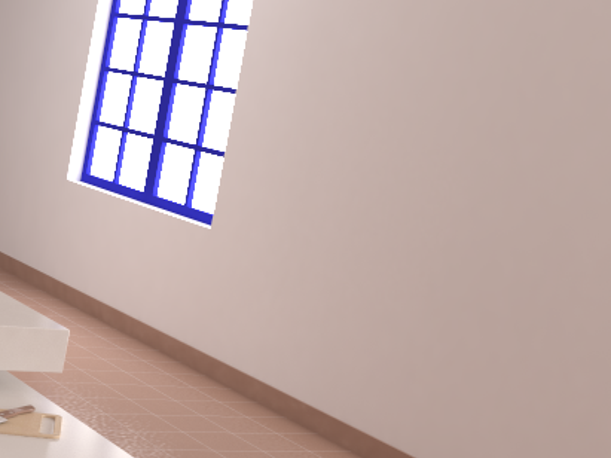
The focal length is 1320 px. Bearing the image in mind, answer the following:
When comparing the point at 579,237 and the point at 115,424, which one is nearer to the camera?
the point at 579,237

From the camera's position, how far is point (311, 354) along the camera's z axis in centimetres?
597

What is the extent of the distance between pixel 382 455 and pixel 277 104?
1.83 meters

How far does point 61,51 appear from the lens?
27.4 feet

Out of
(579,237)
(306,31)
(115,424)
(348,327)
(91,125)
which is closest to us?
(579,237)

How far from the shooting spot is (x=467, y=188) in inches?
207

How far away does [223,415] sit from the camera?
5853mm

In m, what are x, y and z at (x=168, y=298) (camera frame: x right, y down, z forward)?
(-0.73, 0.37, 7.00)

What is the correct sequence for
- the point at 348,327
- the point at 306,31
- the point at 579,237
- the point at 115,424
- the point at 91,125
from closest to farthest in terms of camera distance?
the point at 579,237 < the point at 115,424 < the point at 348,327 < the point at 306,31 < the point at 91,125

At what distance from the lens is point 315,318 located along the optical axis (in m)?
5.97

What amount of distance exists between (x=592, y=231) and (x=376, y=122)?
1.33 m

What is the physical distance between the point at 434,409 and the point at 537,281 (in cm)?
73

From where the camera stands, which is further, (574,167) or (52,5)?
(52,5)

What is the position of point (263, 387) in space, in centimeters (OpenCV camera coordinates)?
(-20, 74, 621)

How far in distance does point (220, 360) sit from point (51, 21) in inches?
121

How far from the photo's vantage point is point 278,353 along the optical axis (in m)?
6.17

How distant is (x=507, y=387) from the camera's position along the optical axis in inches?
197

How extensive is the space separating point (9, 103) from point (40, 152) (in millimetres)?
681

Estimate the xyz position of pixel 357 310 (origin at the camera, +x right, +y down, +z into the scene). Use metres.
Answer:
(0.22, 0.35, 5.74)

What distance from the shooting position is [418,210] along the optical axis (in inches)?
216

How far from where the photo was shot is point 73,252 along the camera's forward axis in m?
7.93

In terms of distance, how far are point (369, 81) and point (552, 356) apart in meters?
1.61

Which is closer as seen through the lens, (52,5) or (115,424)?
(115,424)
